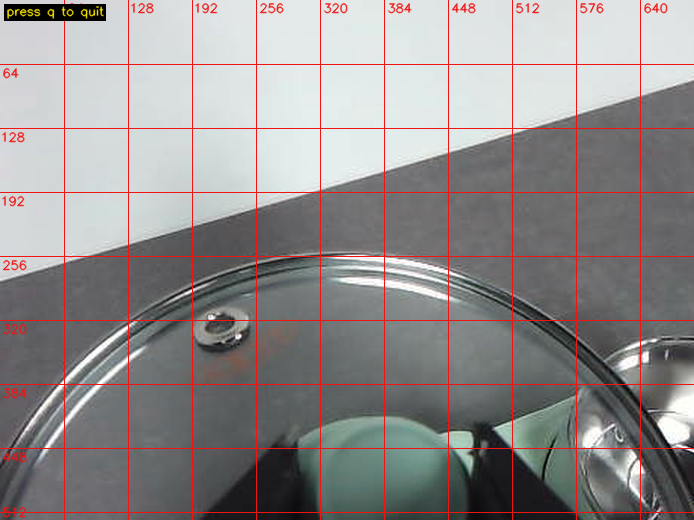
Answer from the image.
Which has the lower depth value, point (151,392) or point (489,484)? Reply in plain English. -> Comparing point (151,392) with point (489,484), the nearer to the camera is point (489,484).
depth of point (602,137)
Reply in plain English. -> Point (602,137) appears at a camera distance of 74.7 cm.
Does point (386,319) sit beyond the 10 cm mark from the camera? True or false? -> True.
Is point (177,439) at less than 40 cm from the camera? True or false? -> True.
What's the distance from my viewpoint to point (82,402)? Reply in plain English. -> The z-distance from the camera to point (82,402) is 15.9 cm.
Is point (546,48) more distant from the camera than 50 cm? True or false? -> True.
